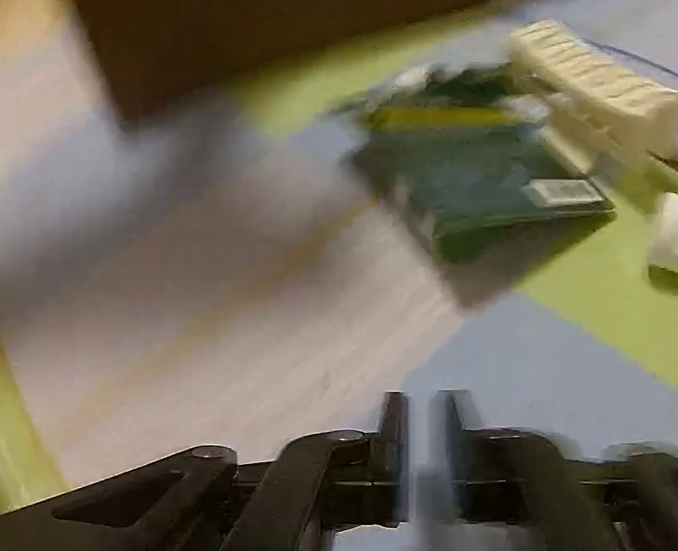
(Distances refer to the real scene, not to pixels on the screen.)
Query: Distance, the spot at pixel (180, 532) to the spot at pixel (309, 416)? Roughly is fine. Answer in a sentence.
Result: The spot at pixel (309, 416) lies at a distance from the spot at pixel (180, 532) of about 15 centimeters.
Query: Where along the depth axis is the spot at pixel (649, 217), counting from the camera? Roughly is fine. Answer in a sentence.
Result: The camera's distance to the spot at pixel (649, 217) comes out to 25 centimeters.
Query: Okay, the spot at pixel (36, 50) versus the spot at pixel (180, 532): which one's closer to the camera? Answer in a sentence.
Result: Of the spot at pixel (36, 50) and the spot at pixel (180, 532), the lower depth value goes to the spot at pixel (180, 532).
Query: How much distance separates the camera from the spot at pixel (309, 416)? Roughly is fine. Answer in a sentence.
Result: The distance between the lens and the spot at pixel (309, 416) is 23 centimeters.
